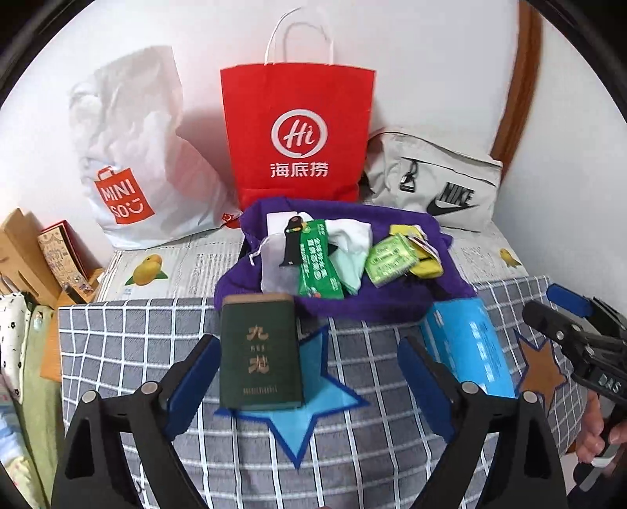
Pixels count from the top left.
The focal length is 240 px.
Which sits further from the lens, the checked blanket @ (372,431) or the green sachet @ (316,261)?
the green sachet
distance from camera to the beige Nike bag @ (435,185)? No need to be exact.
roughly 39 cm
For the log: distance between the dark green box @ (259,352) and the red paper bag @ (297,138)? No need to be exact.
roughly 31 cm
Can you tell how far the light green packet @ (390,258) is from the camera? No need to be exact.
roughly 33 cm
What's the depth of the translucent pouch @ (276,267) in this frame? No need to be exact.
roughly 31 cm
